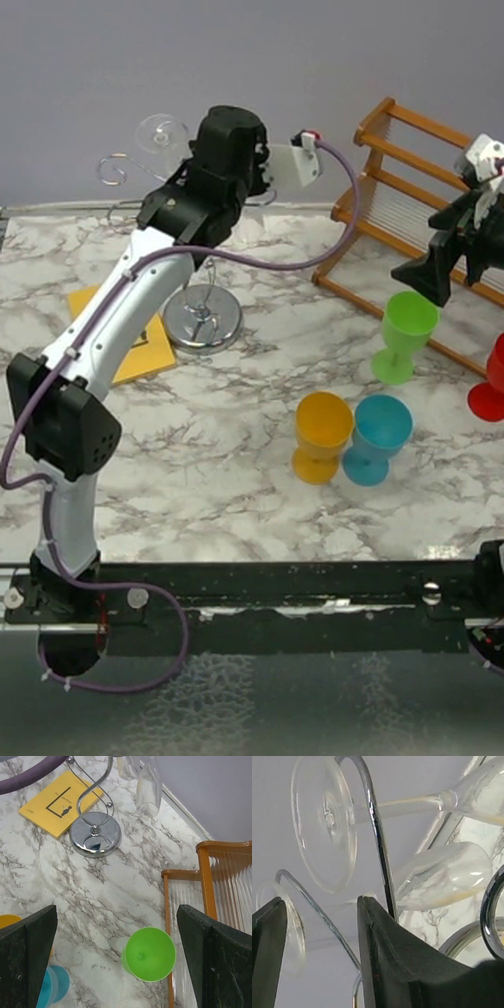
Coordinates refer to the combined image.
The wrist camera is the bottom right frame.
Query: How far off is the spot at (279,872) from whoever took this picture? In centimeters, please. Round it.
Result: 51 cm
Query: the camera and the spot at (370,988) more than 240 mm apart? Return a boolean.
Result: False
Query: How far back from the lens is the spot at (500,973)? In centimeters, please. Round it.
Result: 4 cm
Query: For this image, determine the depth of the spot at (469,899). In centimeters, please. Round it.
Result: 53 cm
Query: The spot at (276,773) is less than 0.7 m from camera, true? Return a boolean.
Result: True
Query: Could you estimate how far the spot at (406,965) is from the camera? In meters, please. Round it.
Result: 0.08 m
